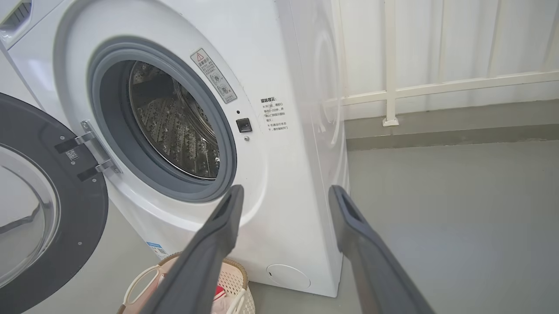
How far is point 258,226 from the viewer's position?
418 mm

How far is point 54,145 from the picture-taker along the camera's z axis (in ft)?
1.349

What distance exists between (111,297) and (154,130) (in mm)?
556

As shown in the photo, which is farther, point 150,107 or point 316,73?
point 150,107

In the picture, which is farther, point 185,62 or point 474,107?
point 474,107

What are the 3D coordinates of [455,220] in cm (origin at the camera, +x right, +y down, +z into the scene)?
(50.2, 18.1, 58.9)

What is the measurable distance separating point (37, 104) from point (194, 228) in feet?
1.458

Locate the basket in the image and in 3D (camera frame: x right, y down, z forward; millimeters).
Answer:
(235, 279), at (-101, 294, 507)

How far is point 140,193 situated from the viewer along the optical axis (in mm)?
531

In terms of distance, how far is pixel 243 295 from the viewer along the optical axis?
422 millimetres

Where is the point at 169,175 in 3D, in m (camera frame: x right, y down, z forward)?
(-0.264, 0.047, 0.519)

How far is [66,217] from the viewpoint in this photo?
435 millimetres

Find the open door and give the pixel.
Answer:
(39, 205)

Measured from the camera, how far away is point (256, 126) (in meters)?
0.322

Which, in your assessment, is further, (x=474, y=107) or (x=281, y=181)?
(x=474, y=107)

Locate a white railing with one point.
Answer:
(392,87)

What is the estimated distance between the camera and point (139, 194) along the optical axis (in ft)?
1.750

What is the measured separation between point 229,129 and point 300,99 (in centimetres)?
13.3

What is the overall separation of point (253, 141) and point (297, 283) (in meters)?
0.353

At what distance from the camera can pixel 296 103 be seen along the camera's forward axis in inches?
10.57
